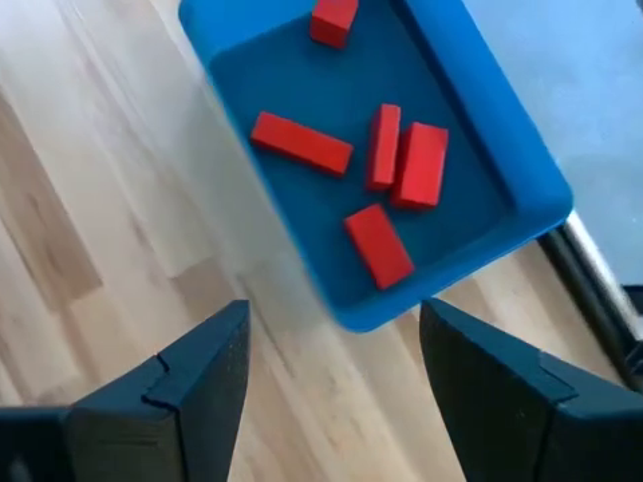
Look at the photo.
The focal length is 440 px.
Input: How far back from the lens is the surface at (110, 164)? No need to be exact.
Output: 33 centimetres
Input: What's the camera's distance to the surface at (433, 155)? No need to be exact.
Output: 34 centimetres
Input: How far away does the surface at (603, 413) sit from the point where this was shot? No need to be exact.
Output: 5 centimetres
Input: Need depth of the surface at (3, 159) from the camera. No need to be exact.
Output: 31 centimetres
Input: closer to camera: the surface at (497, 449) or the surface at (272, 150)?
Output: The surface at (497, 449)
